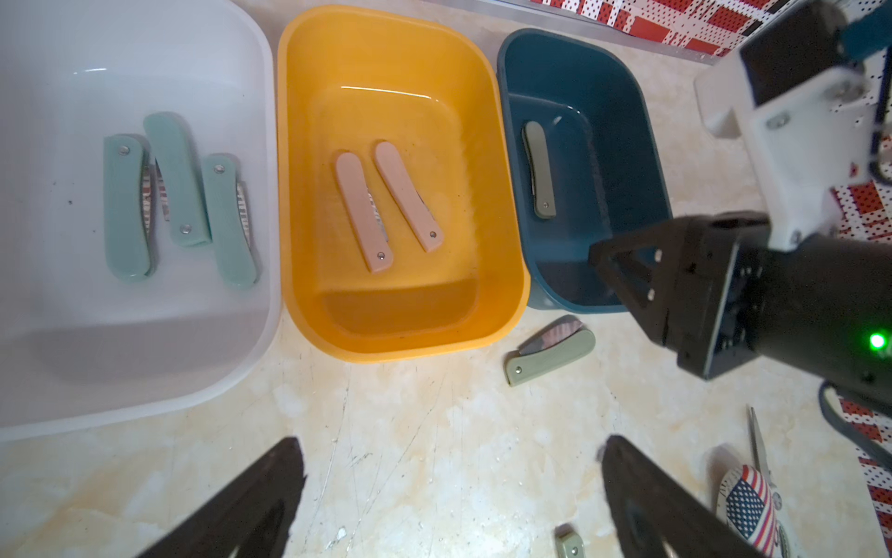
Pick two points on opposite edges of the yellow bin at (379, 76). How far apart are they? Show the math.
Physical size ≈ 16.5 cm
Edge pixels: (280, 193), (508, 163)
Size in pixels = √((508 − 280)² + (193 − 163)²) = 230 px
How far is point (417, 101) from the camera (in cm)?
30.5
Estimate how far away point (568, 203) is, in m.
0.335
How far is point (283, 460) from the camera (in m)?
0.085
